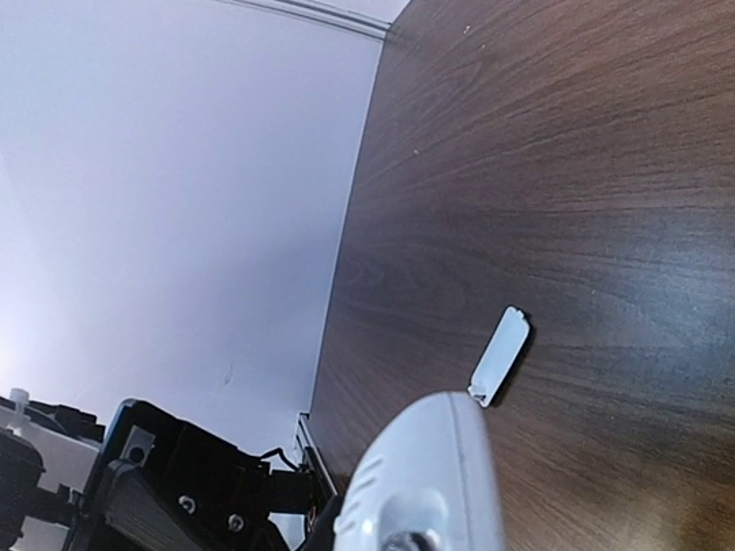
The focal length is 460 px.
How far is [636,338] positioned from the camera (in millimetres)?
171

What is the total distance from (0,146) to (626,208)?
915mm

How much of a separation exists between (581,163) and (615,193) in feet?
0.114

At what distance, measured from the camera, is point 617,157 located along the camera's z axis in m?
0.197

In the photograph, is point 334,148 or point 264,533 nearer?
point 264,533

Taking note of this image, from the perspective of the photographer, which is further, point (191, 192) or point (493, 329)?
point (191, 192)

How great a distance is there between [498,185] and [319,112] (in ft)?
1.825

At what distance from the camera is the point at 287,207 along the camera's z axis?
772mm

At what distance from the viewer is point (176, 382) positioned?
0.735 metres

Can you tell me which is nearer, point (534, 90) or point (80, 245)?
point (534, 90)

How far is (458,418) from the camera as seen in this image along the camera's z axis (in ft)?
0.260

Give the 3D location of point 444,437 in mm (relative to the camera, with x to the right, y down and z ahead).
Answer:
(13, 28, 75)

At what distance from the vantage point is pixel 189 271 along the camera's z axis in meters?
0.733

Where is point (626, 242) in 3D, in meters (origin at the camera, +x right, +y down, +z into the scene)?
(0.116, -0.015, 0.185)

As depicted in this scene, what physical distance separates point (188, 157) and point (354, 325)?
1.360ft

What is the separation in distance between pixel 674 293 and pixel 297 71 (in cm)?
76.0

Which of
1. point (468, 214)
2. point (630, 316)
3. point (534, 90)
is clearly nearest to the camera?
point (630, 316)

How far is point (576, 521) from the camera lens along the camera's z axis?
0.177 m

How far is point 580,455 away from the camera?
186mm

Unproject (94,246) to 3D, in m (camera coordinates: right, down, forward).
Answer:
(-0.461, -0.046, 0.687)

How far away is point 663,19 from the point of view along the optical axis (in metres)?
0.168

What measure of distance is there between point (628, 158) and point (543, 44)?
13.1 cm

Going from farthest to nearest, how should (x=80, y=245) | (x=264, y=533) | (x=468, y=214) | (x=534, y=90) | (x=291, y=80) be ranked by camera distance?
(x=291, y=80)
(x=80, y=245)
(x=468, y=214)
(x=534, y=90)
(x=264, y=533)
